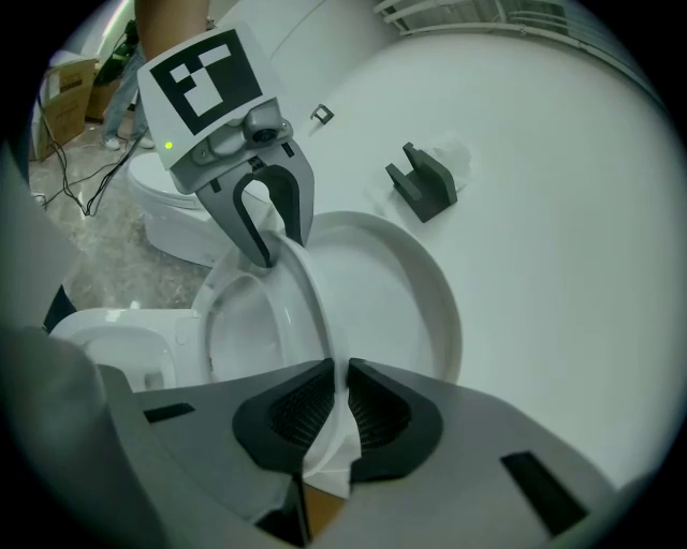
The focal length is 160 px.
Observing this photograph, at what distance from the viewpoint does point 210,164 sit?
0.086 m

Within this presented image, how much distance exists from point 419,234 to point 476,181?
20.1cm

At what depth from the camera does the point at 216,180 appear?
96 millimetres

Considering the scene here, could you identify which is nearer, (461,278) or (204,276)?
(461,278)

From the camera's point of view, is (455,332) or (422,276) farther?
(422,276)

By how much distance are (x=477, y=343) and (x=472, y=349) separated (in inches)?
0.53

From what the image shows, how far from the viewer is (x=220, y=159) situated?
87 mm

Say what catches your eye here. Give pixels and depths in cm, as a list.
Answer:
- dark grey forked bracket (424, 182): 36.6 cm

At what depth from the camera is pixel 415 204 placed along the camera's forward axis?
372mm

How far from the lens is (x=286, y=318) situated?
0.461 ft

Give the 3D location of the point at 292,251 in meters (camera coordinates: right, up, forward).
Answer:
(-0.049, 0.025, 0.150)

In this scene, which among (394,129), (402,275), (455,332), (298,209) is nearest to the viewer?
(455,332)

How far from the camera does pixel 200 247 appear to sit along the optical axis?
71.1 centimetres

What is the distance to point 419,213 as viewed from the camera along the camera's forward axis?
37.1 centimetres

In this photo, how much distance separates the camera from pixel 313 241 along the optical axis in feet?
0.818

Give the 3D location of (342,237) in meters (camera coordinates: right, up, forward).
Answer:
(-0.002, 0.057, 0.230)

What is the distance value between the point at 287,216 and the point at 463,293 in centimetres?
34.3

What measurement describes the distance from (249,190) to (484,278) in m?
0.817
